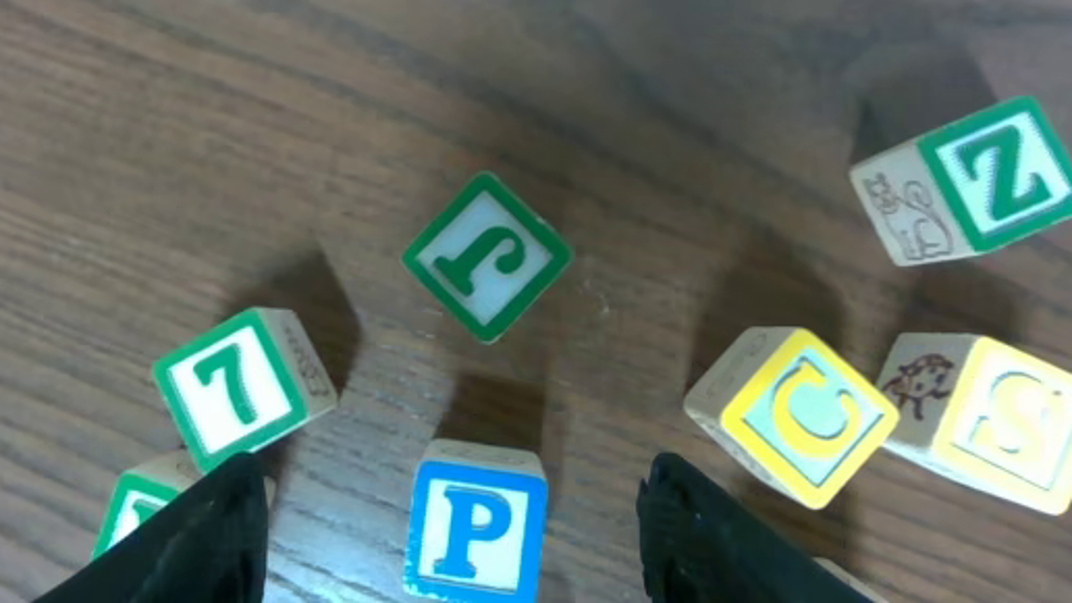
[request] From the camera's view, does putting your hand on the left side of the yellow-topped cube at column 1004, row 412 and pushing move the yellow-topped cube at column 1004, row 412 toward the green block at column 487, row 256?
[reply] no
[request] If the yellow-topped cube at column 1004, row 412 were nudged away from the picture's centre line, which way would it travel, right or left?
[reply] right
